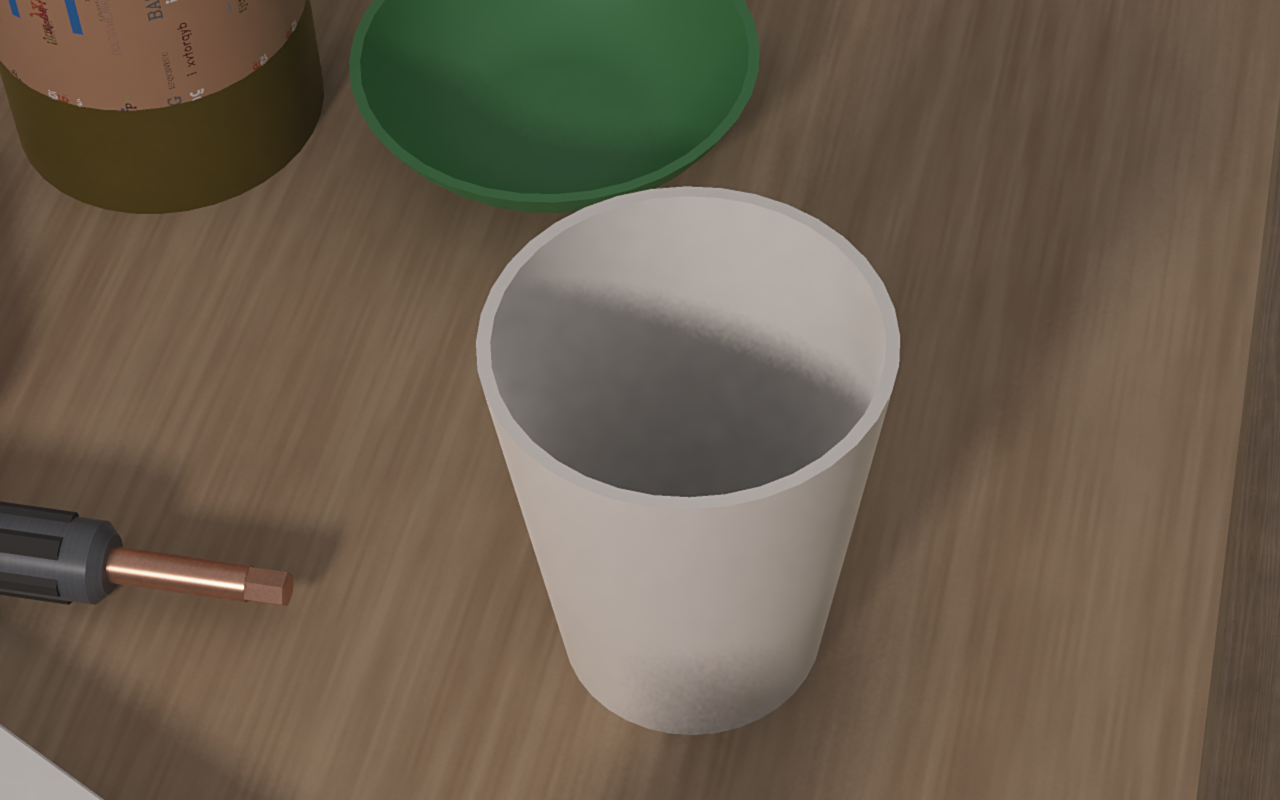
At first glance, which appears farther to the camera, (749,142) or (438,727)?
(749,142)

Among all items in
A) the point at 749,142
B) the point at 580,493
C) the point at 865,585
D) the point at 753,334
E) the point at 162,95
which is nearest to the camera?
the point at 580,493

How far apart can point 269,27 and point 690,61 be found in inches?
4.79

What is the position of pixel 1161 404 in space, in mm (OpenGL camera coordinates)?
(134, -1, -665)

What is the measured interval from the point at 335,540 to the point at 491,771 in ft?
0.259

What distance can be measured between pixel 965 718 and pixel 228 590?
17.8cm

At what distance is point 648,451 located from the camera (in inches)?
24.47

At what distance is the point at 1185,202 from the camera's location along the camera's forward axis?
2.329ft

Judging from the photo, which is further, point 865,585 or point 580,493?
point 865,585

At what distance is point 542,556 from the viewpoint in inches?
22.44

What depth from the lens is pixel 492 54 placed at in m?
0.747

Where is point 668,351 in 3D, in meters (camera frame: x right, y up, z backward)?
(0.007, 0.011, -0.601)

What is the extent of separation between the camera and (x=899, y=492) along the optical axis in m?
0.649

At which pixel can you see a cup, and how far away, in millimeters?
(689, 403), 613 millimeters

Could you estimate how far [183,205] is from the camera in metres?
0.715

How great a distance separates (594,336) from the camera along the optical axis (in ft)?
1.933

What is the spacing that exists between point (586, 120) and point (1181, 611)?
0.729ft

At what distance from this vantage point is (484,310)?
0.550 metres
